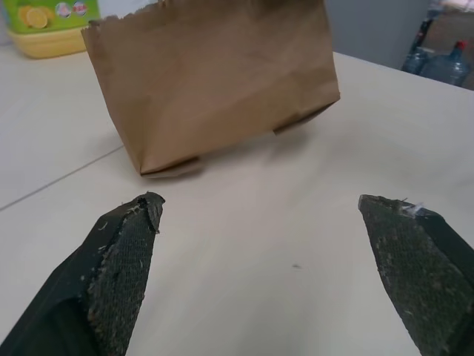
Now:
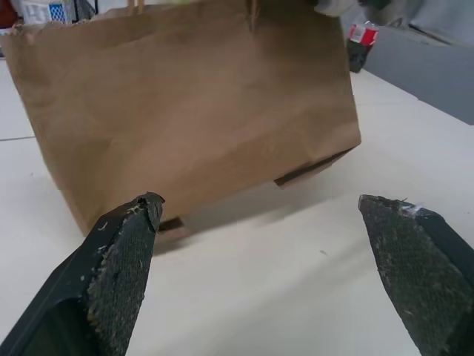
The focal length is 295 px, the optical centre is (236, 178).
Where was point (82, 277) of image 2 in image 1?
on the gripper
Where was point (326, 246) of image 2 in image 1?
[293, 254]
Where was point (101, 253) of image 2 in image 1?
on the gripper
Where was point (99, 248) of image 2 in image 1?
on the gripper
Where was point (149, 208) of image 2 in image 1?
on the gripper
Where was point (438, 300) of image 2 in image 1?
on the gripper
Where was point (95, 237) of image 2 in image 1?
on the gripper
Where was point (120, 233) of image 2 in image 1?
on the gripper
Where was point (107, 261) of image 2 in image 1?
on the gripper
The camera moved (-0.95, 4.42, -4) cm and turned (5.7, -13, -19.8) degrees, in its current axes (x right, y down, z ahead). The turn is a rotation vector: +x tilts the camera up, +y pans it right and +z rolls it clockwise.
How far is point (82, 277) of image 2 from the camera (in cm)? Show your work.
In image 1: it moves with the camera, so can't triangulate
Depth by eye ≈ 5.8 cm
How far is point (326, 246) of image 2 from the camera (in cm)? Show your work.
In image 1: (293, 254)
Lens distortion: small
Corrected for the turn = (293, 254) rotated by (-5.7, 13, 19.8) degrees = (330, 320)
Shift in y = 320 - 246 = 74 px
Pixels from centre = 320 - 178 = 142 px
Depth = (focal length · move down - pixels from centre · move ahead) / shift = (295 · 4.42 - 142 · (-4)) / 74 = (1303.9 - (-568)) / 74 = 1871.9 / 74 = 25.3 cm
